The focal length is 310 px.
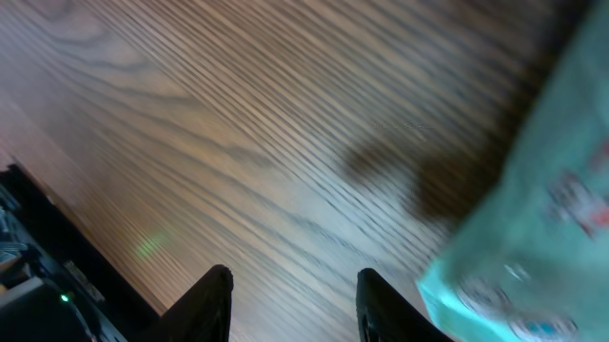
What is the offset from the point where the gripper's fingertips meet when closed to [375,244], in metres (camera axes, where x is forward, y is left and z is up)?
(0.028, -0.029, 0.005)

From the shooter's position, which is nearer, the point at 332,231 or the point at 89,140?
the point at 332,231

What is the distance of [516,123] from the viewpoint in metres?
0.085

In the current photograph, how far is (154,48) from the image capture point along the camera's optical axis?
0.146m

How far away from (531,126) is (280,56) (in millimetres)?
82

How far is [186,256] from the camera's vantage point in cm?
19.9

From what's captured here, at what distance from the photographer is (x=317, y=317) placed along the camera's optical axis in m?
0.156

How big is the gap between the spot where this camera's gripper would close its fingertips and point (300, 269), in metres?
0.056

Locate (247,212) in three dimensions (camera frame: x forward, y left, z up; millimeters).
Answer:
(153, 27, -21)

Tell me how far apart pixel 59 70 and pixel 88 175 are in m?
0.075

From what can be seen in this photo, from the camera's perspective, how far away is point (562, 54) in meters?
0.075

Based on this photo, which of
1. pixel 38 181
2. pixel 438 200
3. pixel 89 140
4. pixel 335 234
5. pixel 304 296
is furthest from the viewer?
pixel 38 181

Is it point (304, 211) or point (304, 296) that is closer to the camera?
point (304, 211)

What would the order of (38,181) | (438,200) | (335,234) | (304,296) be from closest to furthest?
(438,200) < (335,234) < (304,296) < (38,181)

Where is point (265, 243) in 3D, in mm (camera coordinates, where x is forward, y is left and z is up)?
(155, 18, -37)

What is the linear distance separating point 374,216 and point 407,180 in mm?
20

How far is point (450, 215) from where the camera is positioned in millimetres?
103

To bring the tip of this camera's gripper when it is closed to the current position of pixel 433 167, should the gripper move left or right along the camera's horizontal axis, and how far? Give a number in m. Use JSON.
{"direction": "right", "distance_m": 0.043}

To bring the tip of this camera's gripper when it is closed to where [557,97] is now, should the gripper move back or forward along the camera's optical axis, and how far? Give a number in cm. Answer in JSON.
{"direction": "back", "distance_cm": 1.9}

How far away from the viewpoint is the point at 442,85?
3.56 inches

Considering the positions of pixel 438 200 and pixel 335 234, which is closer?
pixel 438 200

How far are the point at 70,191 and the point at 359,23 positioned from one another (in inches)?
10.76

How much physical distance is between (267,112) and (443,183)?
0.071 meters

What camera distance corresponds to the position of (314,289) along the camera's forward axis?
0.149m

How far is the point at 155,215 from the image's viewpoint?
0.200 meters

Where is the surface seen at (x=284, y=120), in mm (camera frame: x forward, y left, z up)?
(123, 7, 20)

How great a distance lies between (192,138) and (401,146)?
0.102 metres
